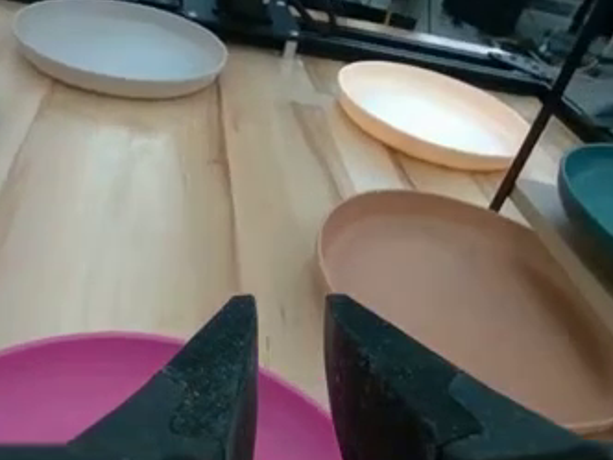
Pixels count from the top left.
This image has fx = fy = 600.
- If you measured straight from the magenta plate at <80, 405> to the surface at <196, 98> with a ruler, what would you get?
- 31 cm.
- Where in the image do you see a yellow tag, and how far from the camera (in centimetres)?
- Yellow tag not visible.
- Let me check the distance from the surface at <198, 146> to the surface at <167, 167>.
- 4 cm.
